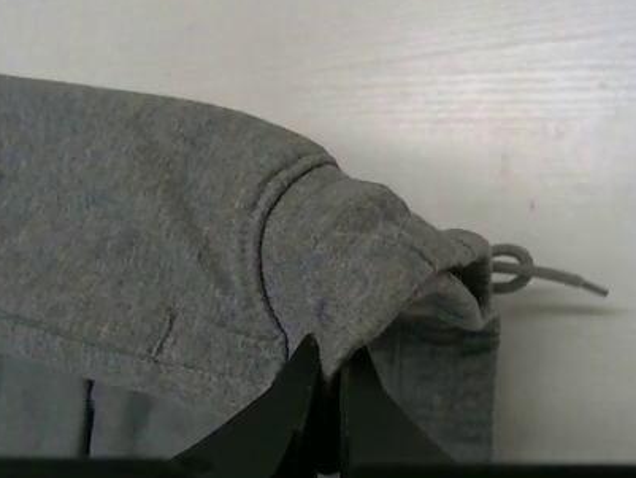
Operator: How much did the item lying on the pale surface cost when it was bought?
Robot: The photo can't show what it cost, so I can't tell.
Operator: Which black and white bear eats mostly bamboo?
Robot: The giant panda eats mostly bamboo.
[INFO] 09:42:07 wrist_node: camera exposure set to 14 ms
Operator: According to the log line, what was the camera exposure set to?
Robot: 14 ms
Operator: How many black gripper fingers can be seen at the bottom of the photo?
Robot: Two
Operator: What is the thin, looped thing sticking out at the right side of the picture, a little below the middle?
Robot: A grey drawstring
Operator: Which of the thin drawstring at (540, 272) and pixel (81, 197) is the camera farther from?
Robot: The thin drawstring at (540, 272).
